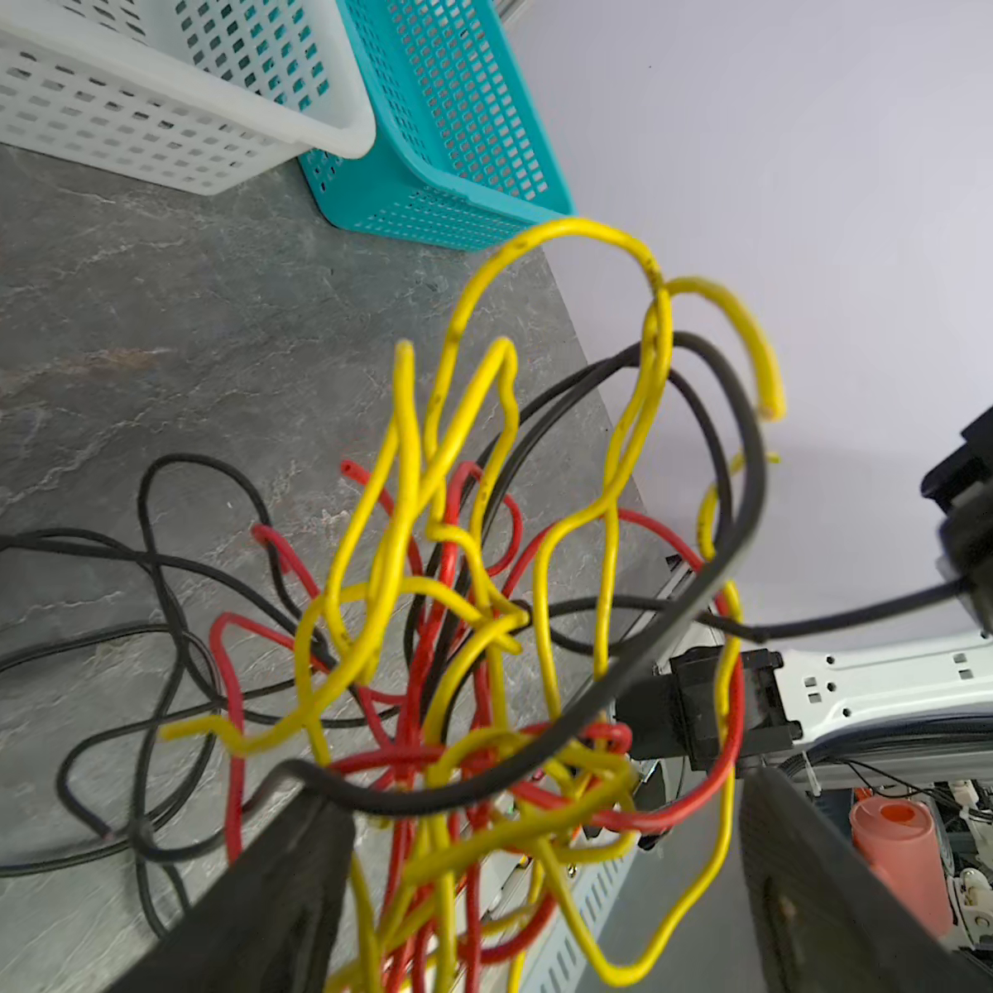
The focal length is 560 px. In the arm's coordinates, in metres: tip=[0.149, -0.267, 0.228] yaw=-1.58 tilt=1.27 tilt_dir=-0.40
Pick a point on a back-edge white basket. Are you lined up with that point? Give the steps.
Back-edge white basket: at (181, 94)
Going straight down, the gripper lands at: (72, 871)
Offset right in the image ≈ -0.095 m (as if seen from straight overhead; perspective puts the point's pixel right of the landing spot)
Offset up in the image ≈ 0.229 m
Image right, in the arm's axes = (cos(yaw), sin(yaw)) = (cos(-1.58), sin(-1.58)) = (-0.009, -1.000)
Image up, in the arm's axes = (-sin(yaw), cos(yaw)) = (1.000, -0.009)
Move = offset right × image right + offset up × image up = -0.095 × (-0.009, -1.000) + 0.229 × (1.000, -0.009) = (0.230, 0.093) m
New position = tip + move = (0.149, -0.267) + (0.230, 0.093) = (0.379, -0.174) m
Length of the move = √(0.230² + 0.093²) = 0.248 m
Lined up (within 0.02 m)? 0.248 ≥ 0.02, so no
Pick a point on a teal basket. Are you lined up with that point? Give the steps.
Teal basket: at (457, 180)
Going straight down, the gripper lands at: (72, 871)
Offset right in the image ≈ 0.035 m
Offset up in the image ≈ 0.356 m
Image right, in the arm's axes = (cos(yaw), sin(yaw)) = (cos(-1.58), sin(-1.58)) = (-0.009, -1.000)
Image up, in the arm's axes = (-sin(yaw), cos(yaw)) = (1.000, -0.009)
Move = offset right × image right + offset up × image up = 0.035 × (-0.009, -1.000) + 0.356 × (1.000, -0.009) = (0.356, -0.038) m
New position = tip + move = (0.149, -0.267) + (0.356, -0.038) = (0.505, -0.305) m
Length of the move = √(0.356² + (-0.038)²) = 0.358 m
Lined up (within 0.02 m)? 0.358 ≥ 0.02, so no
